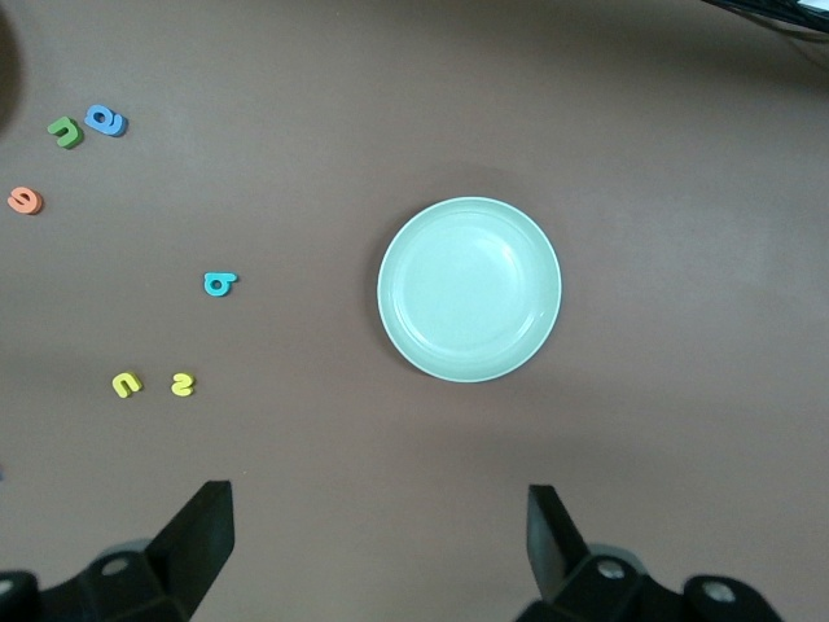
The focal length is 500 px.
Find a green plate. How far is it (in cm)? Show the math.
Pixel: (470, 288)
Edges: (470, 197), (470, 382)
Size in pixels = 382 - 197 = 185 px
True size ~ 20.0 cm
Depth = focal length * true size / size in pixels = 500 * 20.0 / 185 = 54.1 cm
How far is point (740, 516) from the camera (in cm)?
62.8
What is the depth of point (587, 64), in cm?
53.4
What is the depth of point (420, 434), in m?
0.58
